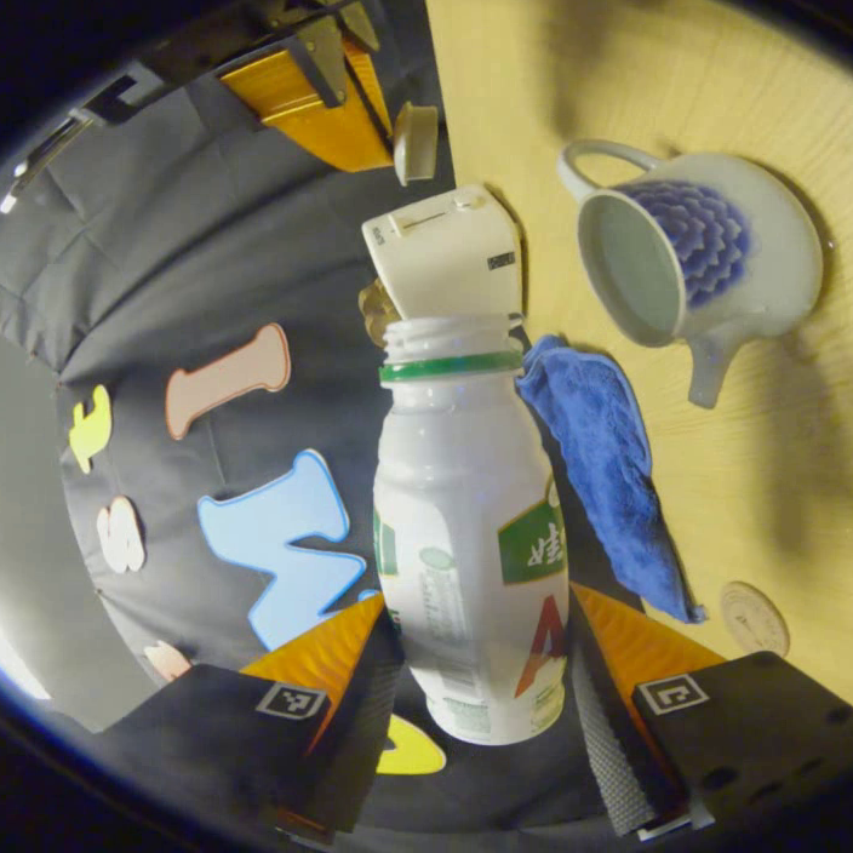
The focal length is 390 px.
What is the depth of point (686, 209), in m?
0.07
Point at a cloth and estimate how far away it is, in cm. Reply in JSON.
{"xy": [576, 390], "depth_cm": 39.4}
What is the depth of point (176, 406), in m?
0.59
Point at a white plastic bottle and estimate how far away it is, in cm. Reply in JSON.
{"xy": [468, 517], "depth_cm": 9.2}
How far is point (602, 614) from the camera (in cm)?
10.7
